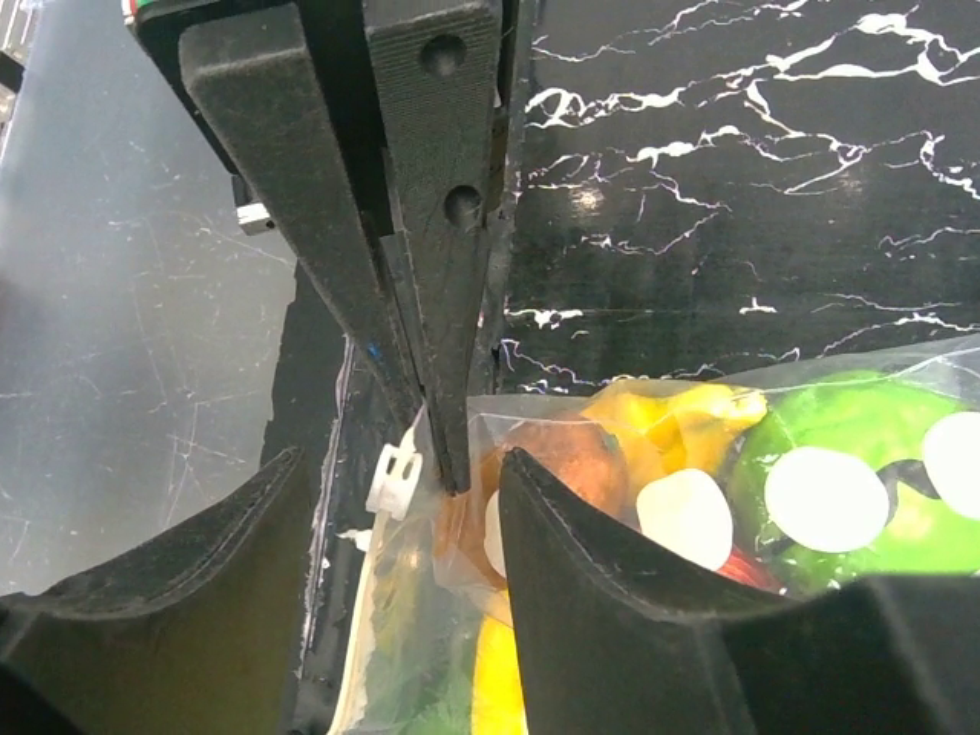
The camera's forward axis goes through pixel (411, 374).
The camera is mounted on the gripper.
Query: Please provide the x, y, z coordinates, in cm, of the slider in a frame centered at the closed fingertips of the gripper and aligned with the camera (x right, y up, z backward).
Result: [-0.2, -0.4, 0.2]
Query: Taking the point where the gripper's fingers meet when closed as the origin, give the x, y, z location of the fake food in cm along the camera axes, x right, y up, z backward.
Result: [13.3, -0.5, -3.2]
